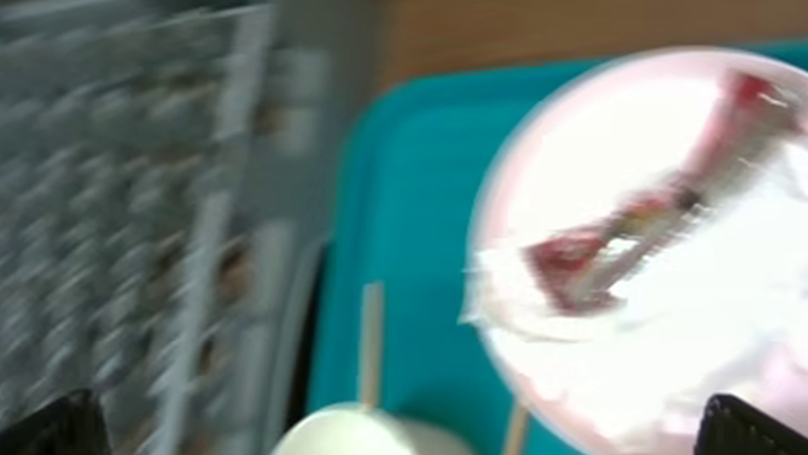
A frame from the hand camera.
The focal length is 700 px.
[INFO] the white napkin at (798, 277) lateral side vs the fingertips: right
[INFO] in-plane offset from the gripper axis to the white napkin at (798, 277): right by 16.3 centimetres and down by 8.5 centimetres
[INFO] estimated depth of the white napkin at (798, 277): 28.4 centimetres
